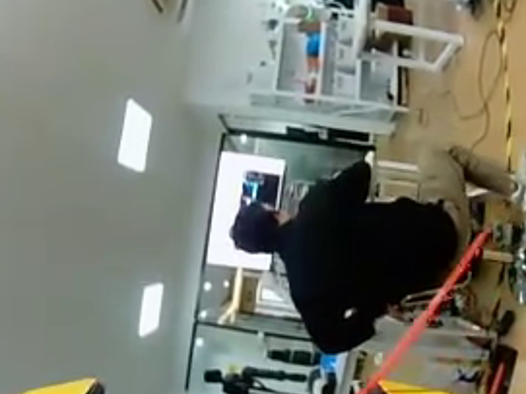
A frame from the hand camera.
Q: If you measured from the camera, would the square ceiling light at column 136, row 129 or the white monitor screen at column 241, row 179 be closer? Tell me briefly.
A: Should be the white monitor screen.
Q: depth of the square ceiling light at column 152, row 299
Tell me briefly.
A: I'd say 4.579 meters.
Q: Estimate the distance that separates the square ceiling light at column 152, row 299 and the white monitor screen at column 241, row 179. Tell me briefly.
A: Looks like 2.872 meters.
